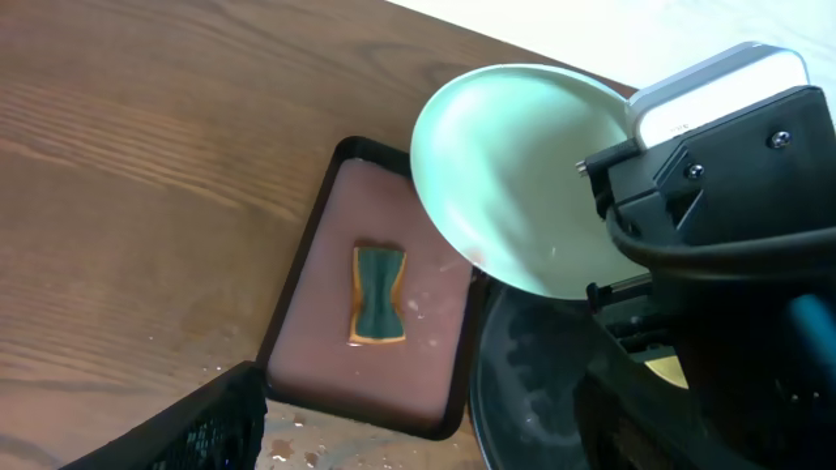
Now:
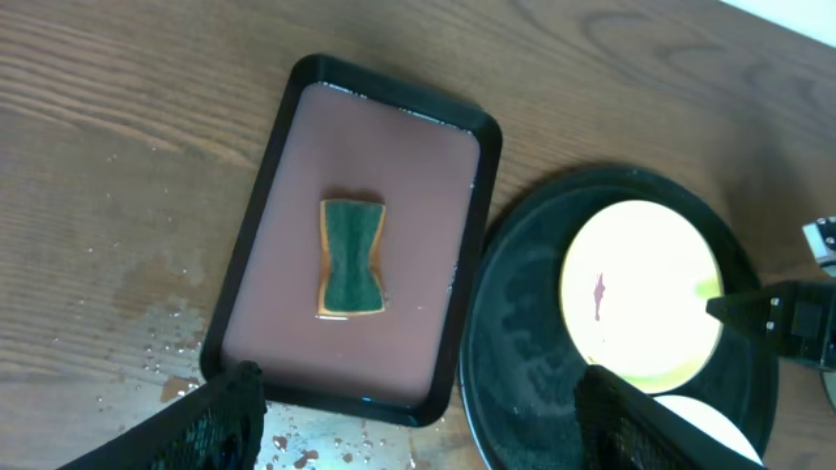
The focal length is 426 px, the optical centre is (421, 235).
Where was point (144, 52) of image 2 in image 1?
[222, 135]
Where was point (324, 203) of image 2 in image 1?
[357, 249]
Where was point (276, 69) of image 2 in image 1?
[321, 149]
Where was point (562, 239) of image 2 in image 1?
hidden
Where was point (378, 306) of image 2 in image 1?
[399, 334]
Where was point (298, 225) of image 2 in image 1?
[334, 268]
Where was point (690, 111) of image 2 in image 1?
hidden
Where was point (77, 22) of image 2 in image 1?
[176, 114]
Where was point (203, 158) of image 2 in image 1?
[260, 214]
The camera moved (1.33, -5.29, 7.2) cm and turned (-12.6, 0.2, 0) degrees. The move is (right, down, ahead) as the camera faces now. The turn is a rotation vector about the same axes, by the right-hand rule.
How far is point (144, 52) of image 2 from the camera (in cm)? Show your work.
Match in image 1: (222, 135)
Lens distortion: small
With the camera's turn undone = (222, 135) rotated by (12.6, -0.2, 0) degrees = (204, 29)
Disparity in x = 204 - 144 = 60 px
Pixels from centre = 204 - 421 = -217 px
Depth = (focal length × move right - pixels from centre × move ahead) / disparity = (426 × 1.33 - (-217) × 7.2) / 60 = (566.58 - (-1562.4)) / 60 = 2128.98 / 60 = 35.5 cm
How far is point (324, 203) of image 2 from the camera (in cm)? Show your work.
Match in image 1: (357, 249)
Lens distortion: small
With the camera's turn undone = (357, 249) rotated by (12.6, -0.2, 0) degrees = (354, 154)
Disparity in y = 154 - 203 = -49 px
Pixels from centre = 154 - 235 = -81 px
Depth = (focal length × move down - pixels from centre × move ahead) / disparity = (426 × (-5.29) - (-81) × 7.2) / (-49) = (-2253.54 - (-583.2)) / (-49) = -1670.34 / (-49) = 34.1 cm
